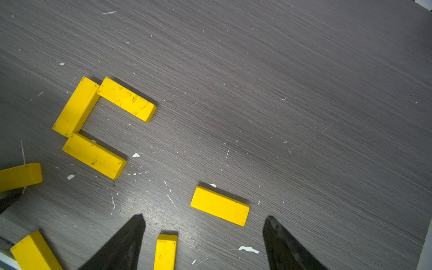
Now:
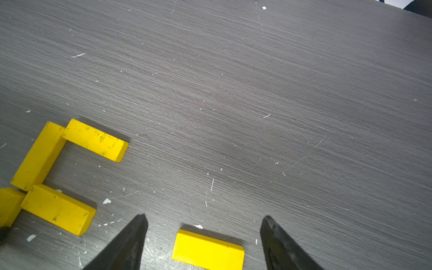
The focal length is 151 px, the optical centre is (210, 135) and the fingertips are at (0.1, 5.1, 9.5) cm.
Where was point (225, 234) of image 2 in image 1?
[234, 193]
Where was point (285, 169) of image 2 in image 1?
[292, 148]
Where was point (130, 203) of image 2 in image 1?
[156, 160]
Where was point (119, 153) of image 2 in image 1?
[149, 115]
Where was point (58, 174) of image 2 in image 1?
[92, 126]
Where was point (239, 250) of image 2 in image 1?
[245, 206]
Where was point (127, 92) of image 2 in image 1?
[156, 58]
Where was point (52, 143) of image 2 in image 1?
[88, 97]
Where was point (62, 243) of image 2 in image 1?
[98, 185]
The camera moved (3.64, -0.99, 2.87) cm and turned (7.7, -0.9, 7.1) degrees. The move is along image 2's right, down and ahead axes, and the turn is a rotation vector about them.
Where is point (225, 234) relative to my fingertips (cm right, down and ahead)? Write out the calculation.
In image 1: (234, 193)
Lens distortion: small
Corrected for the turn = (234, 193) rotated by (-7.7, 0.9, -7.1) degrees = (247, 214)
Disparity in x = 247 - 225 = 22 px
Pixels from centre = 247 - 210 = 37 px
Depth = (focal length * move right - pixels from centre * move ahead) / disparity = (151 * 3.64 - 37 * 2.87) / 22 = (549.64 - 106.19) / 22 = 443.45 / 22 = 20.2 cm
Right of the camera: about 2.1 cm
Down from the camera: about 12.2 cm
Offset = (right, down, depth) - fingertips = (2.1, 12.2, 20.2) - (0.1, 5.1, 9.5) = (2.0, 7.1, 10.7) cm
Between the fingers? no
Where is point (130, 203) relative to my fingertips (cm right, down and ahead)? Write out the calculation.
In image 1: (156, 160)
Lens distortion: small
Corrected for the turn = (156, 160) rotated by (-7.7, 0.9, -7.1) degrees = (162, 188)
Disparity in x = 162 - 130 = 32 px
Pixels from centre = 162 - 210 = -48 px
Depth = (focal length * move right - pixels from centre * move ahead) / disparity = (151 * 3.64 - (-48) * 2.87) / 32 = (549.64 - (-137.76)) / 32 = 687.4 / 32 = 21.5 cm
Right of the camera: about -11.3 cm
Down from the camera: about 9.0 cm
Offset = (right, down, depth) - fingertips = (-11.3, 9.0, 21.5) - (0.1, 5.1, 9.5) = (-11.4, 3.9, 12.0) cm
Between the fingers? no
